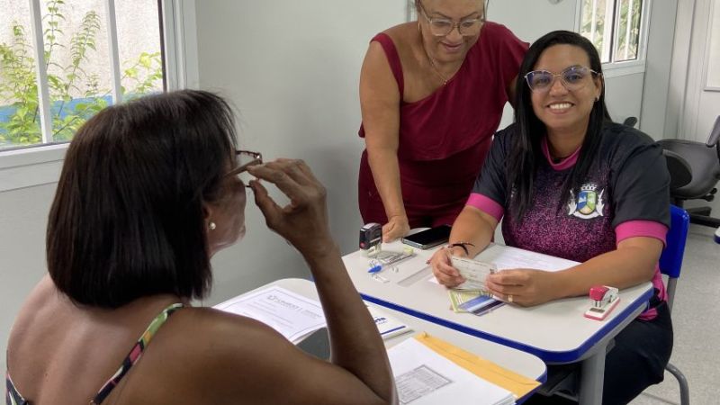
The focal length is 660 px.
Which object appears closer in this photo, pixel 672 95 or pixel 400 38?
pixel 400 38

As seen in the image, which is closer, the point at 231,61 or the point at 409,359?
the point at 409,359

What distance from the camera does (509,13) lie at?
11.1 ft

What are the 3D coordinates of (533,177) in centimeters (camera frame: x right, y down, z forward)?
(49, -7, 186)

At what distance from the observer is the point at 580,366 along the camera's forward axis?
4.73 feet

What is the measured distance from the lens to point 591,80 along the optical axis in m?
1.77

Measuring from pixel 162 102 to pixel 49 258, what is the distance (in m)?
0.24

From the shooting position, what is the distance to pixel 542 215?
1.83 m

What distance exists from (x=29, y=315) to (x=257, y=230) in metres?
1.43

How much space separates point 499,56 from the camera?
2.11 m

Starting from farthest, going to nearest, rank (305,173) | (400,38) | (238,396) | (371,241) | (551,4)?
(551,4) > (400,38) > (371,241) > (305,173) > (238,396)

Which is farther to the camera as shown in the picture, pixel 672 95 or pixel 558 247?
pixel 672 95

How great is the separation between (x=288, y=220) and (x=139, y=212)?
0.73 feet

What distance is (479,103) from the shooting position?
2.14 m

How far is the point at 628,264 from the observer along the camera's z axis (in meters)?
1.56

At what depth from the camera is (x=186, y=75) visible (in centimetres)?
202

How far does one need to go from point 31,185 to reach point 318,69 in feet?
3.65

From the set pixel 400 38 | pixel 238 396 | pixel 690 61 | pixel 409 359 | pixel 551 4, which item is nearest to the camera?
pixel 238 396

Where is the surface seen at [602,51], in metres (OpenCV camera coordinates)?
(1.67, -1.04, 4.57)

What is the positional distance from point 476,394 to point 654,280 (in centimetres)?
84

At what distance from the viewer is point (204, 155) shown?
81cm

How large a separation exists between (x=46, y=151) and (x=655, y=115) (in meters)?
4.46

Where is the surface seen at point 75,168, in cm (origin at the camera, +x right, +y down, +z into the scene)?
(-35, -4, 81)
